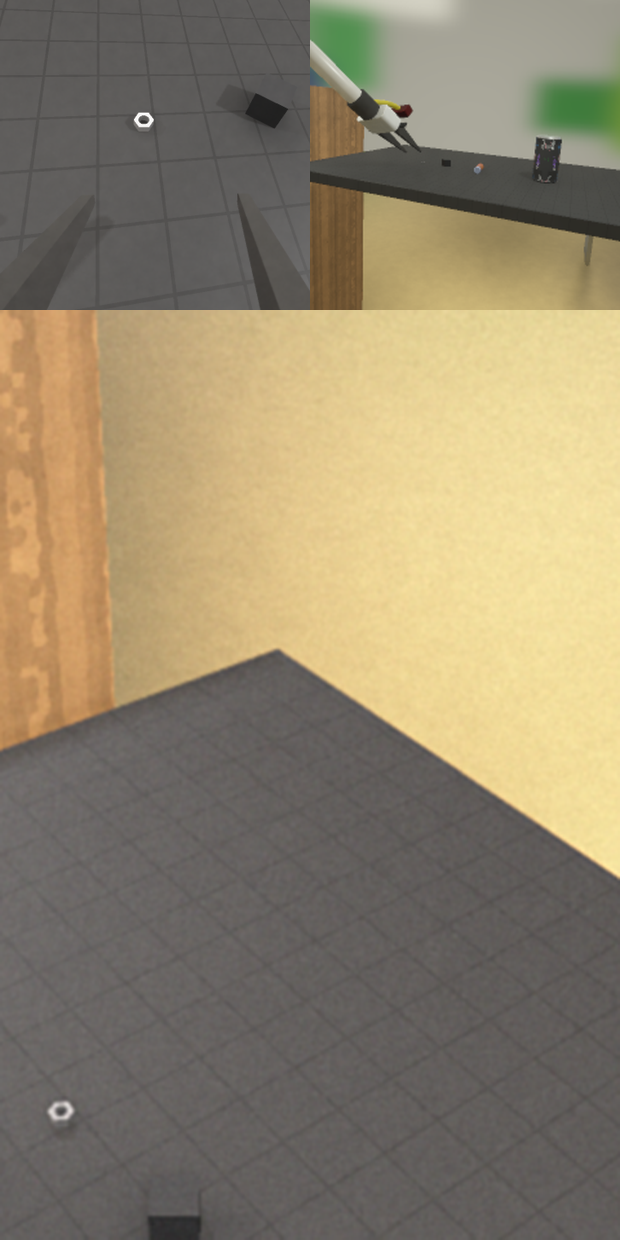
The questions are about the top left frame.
tool tip to the nut along axis ... 7.3 centimetres.
claw alignment to the block ... Right by 5.5 centimetres; up by 1.9 centimetres.
left/right shift for the nut ... Left by 1.8 centimetres.
